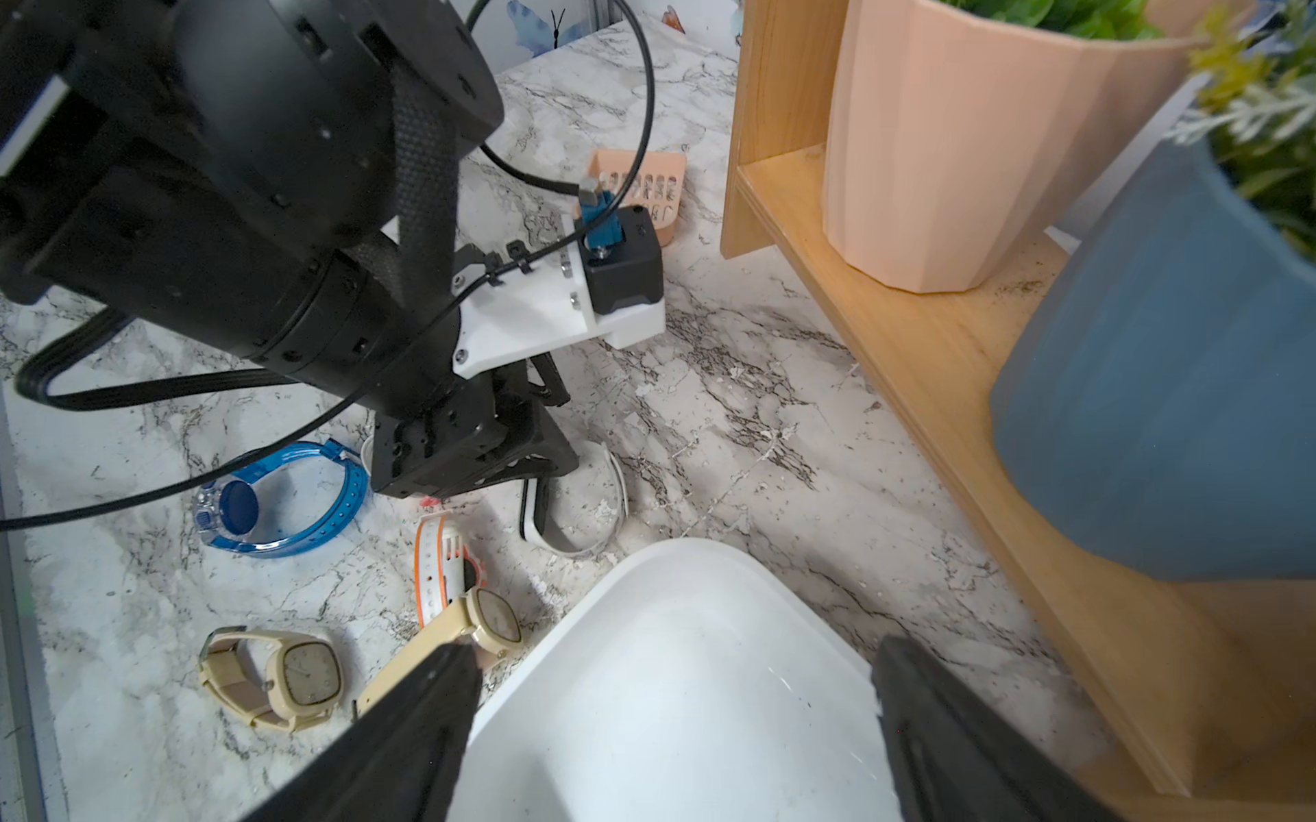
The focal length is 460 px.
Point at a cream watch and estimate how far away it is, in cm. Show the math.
Pixel: (290, 703)
Opposite edges: (199, 669), (341, 689)
Span in pixels = √((341 - 199)² + (689 - 669)²) = 143 px
True span ≈ 6.9 cm
Depth = focal length · true span / span in pixels = 460 · 6.9 / 143 = 22.2 cm
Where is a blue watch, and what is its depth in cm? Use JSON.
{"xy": [226, 512], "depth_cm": 25.4}
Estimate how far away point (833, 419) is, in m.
0.306
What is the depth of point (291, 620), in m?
0.252
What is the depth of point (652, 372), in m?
0.327
